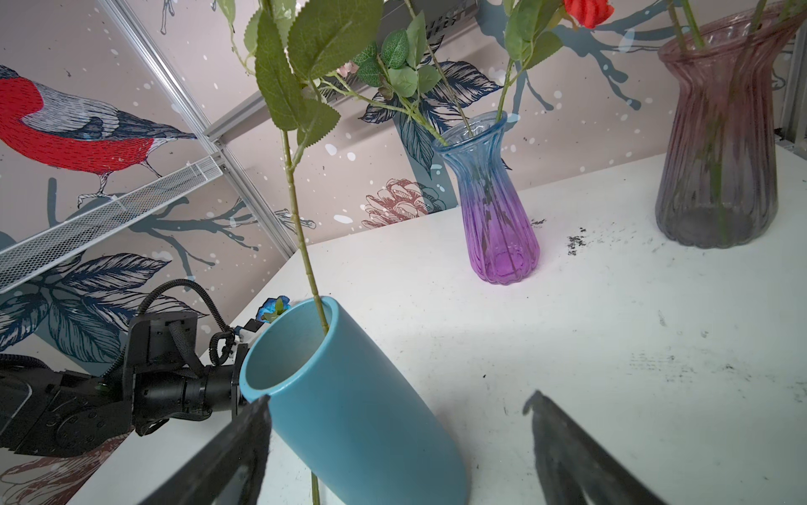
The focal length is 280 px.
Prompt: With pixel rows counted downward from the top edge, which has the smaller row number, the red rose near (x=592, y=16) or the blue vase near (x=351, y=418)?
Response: The red rose

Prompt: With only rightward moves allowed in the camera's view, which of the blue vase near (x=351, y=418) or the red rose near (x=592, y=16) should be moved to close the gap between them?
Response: The blue vase

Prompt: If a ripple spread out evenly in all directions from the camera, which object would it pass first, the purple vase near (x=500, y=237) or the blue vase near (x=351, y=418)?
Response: The blue vase

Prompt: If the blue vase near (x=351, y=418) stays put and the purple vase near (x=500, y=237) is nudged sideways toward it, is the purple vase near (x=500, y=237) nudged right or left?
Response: Left

